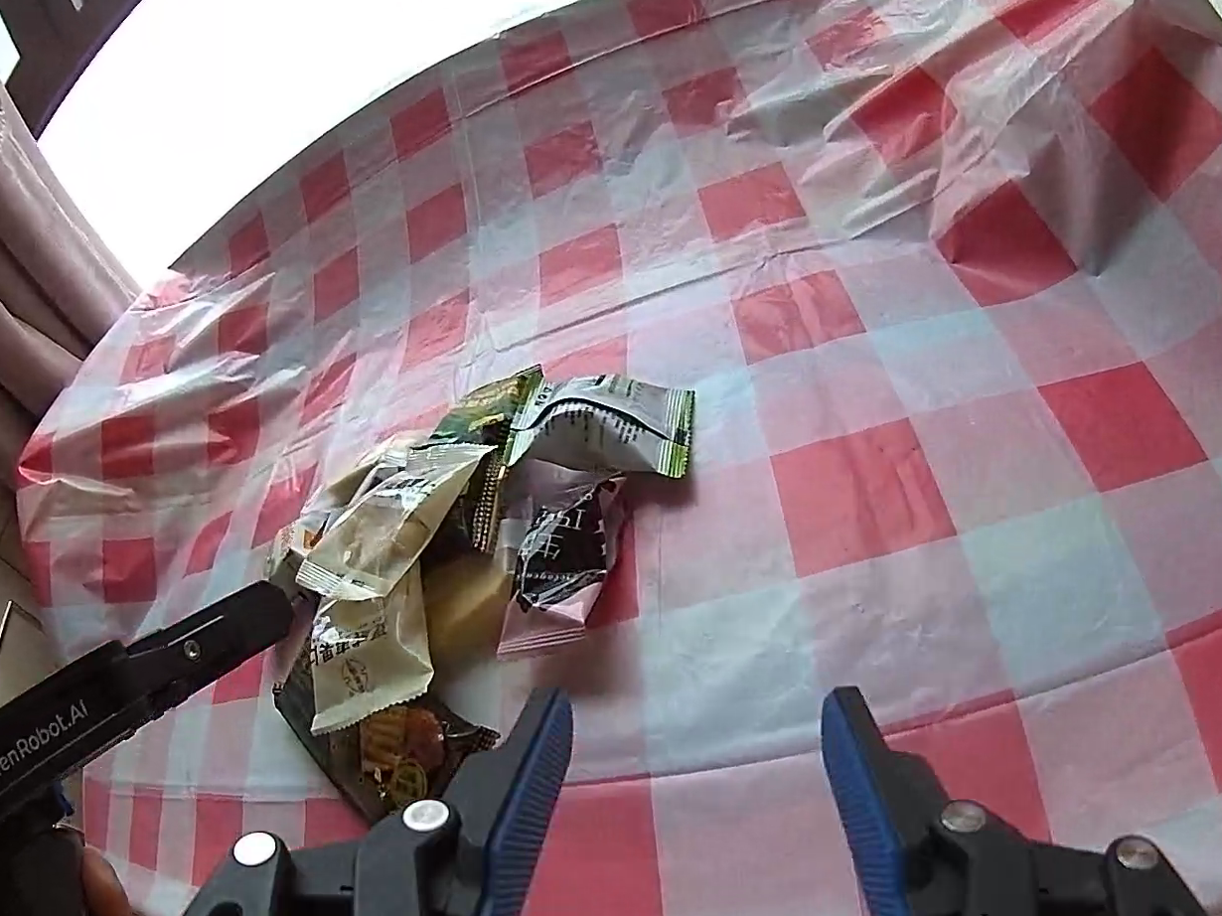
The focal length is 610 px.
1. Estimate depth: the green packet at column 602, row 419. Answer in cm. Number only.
22.9
